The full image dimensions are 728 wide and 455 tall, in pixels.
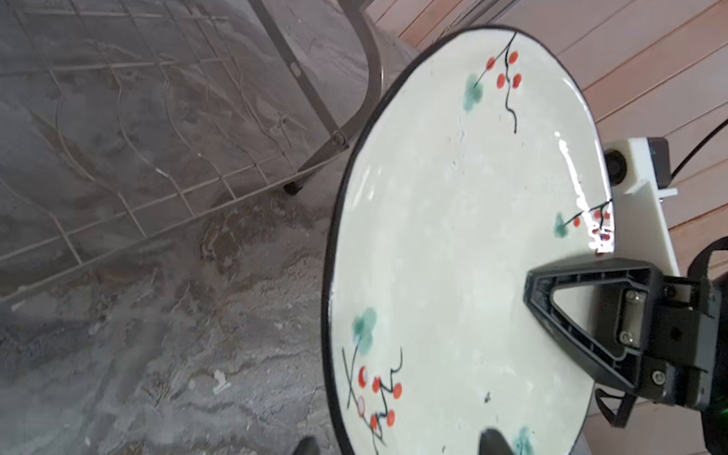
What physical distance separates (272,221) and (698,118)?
0.583 meters

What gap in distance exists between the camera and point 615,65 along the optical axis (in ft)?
2.049

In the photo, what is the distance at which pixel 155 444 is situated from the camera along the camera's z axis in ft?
0.868

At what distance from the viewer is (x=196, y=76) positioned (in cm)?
38.7

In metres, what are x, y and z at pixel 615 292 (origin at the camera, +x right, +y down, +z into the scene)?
(0.136, 0.033, 0.230)

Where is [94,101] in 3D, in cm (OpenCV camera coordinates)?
(-18.2, -8.2, 31.8)

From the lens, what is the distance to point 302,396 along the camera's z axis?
338 millimetres

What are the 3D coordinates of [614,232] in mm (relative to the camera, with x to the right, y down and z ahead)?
(153, 3, 258)

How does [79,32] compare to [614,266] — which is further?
[79,32]

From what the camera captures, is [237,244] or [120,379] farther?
[237,244]

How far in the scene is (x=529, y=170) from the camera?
0.657 feet

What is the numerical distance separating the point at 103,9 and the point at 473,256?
34.1 cm

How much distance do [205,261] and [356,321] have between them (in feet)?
0.737

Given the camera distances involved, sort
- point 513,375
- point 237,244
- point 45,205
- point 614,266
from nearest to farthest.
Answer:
point 513,375, point 614,266, point 45,205, point 237,244

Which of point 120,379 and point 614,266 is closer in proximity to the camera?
point 614,266

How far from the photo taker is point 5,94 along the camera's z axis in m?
0.282

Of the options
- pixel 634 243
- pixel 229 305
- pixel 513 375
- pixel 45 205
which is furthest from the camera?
pixel 229 305

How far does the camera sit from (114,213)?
29.8 cm

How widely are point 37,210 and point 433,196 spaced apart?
23.6 centimetres

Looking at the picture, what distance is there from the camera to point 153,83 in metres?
0.356

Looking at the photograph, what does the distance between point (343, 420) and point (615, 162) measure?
0.218 m

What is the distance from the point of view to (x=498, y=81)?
0.561ft

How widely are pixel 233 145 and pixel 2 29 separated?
157 millimetres
